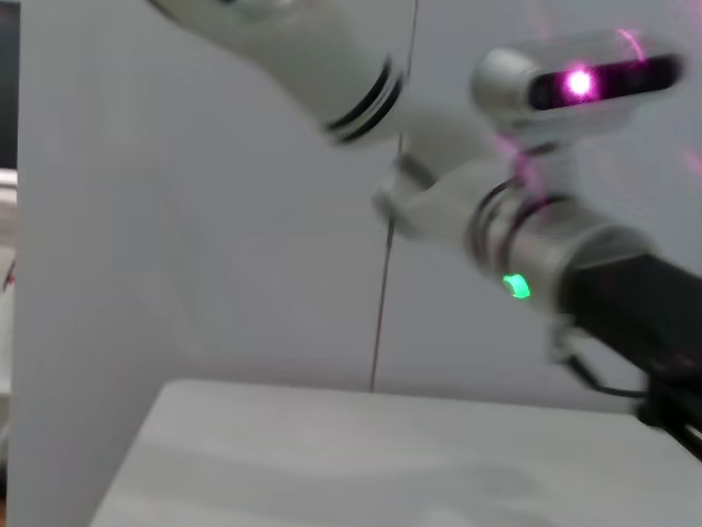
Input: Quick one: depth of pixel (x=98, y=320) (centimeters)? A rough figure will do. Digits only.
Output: 83
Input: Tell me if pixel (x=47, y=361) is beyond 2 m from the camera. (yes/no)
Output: no
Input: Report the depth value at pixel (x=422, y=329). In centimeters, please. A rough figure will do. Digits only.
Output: 87
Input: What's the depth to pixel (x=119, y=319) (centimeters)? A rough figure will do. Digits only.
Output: 83
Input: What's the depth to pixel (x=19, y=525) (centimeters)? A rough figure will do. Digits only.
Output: 87
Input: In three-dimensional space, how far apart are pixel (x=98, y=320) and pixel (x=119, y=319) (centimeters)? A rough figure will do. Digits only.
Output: 2
